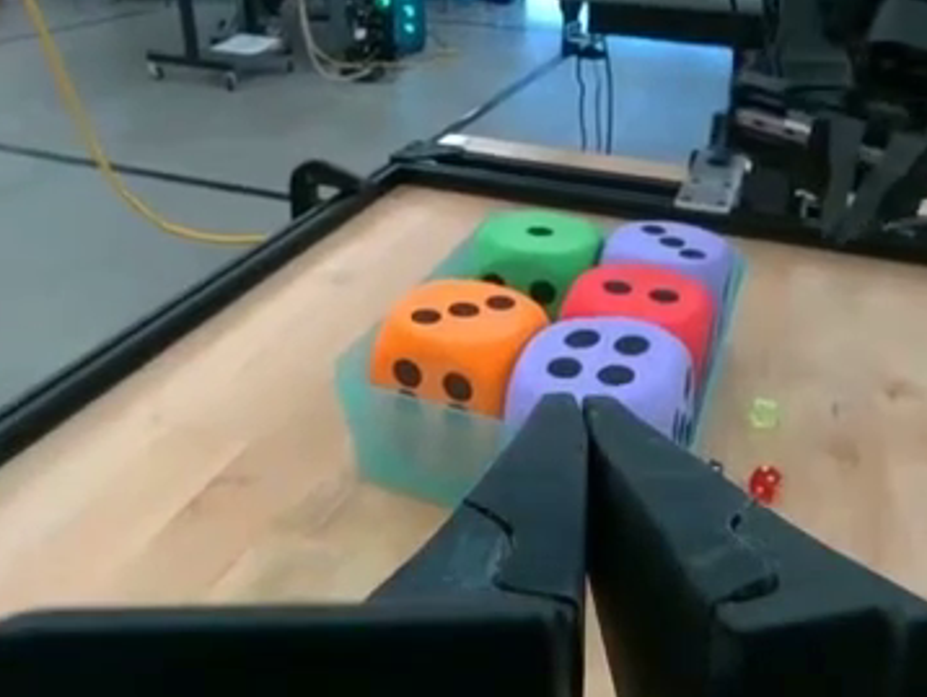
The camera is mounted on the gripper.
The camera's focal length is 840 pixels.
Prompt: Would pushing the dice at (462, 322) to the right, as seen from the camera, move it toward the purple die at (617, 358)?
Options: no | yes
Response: yes

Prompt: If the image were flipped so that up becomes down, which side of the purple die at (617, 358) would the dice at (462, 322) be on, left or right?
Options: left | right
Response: left

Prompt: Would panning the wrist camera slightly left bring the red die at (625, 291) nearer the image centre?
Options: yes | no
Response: no

